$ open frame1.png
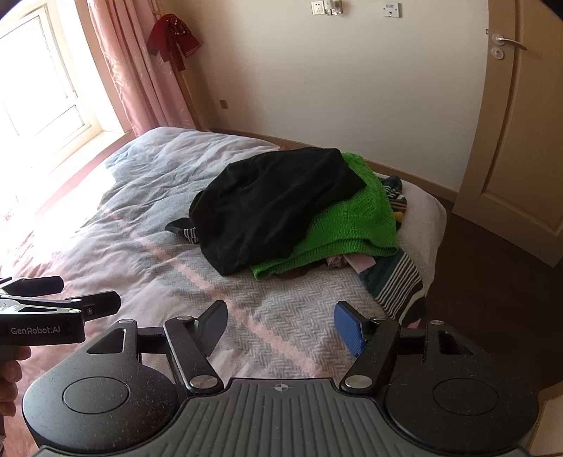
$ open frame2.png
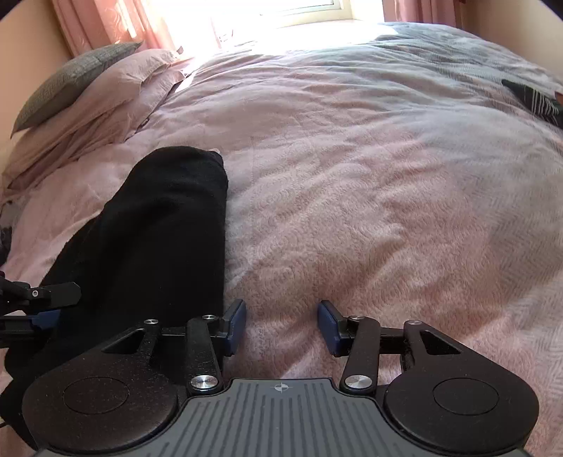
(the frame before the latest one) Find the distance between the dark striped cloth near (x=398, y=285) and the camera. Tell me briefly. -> Its depth is about 47.2 centimetres.
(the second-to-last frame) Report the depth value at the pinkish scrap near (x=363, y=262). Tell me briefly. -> The depth is 47.6 centimetres.
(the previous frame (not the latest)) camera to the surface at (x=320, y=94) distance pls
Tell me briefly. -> The camera is 145.5 centimetres from the surface at (x=320, y=94).
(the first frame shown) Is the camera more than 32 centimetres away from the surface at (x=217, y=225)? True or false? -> True
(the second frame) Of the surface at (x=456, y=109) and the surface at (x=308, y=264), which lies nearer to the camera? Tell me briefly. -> Closer: the surface at (x=308, y=264)
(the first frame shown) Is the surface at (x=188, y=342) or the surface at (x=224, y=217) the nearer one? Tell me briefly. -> I'd say the surface at (x=188, y=342).
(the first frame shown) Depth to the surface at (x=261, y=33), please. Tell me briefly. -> Maybe 130.6 centimetres.
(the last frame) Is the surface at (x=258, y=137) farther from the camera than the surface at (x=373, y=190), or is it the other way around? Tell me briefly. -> Farther: the surface at (x=258, y=137)
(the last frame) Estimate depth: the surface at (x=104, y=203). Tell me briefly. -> I'd estimate 34.4 centimetres.
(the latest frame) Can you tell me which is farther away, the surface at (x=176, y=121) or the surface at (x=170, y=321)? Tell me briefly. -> The surface at (x=176, y=121) sits farther back.
